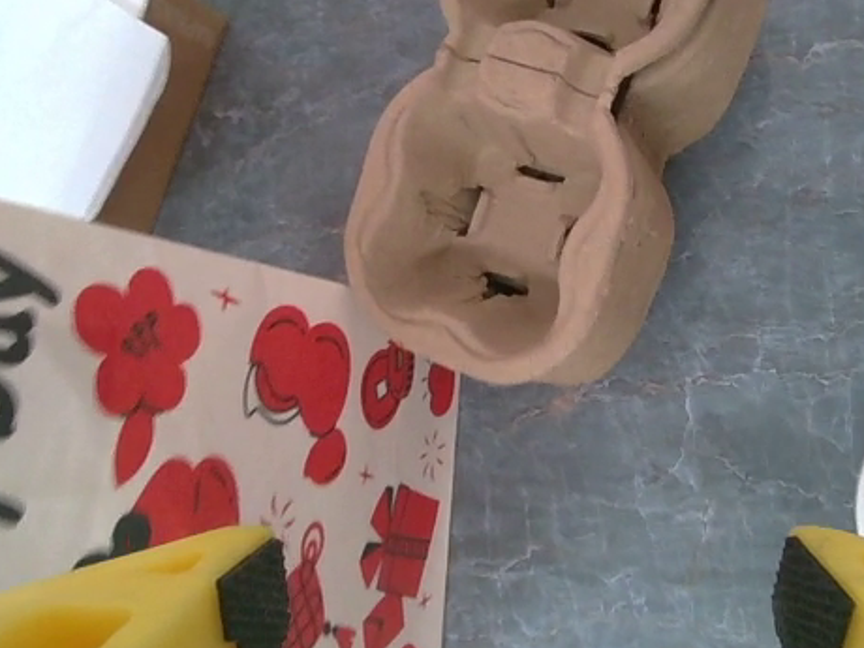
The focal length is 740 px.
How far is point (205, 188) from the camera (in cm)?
45.7
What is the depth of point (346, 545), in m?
0.291
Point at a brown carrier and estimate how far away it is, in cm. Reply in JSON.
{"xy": [549, 121], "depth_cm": 25.4}
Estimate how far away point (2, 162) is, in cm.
43.5
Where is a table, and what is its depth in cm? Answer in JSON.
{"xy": [784, 215], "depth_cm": 34.2}
